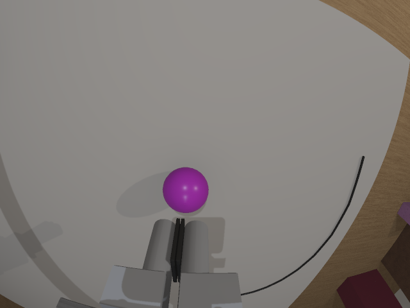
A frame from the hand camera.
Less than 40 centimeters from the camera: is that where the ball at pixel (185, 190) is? Yep.
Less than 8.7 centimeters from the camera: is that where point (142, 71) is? Nope.
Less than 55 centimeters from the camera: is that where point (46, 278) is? Yep.
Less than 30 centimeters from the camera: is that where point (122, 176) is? Yep.
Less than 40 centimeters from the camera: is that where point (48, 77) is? Yep.
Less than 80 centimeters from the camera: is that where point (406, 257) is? Nope.
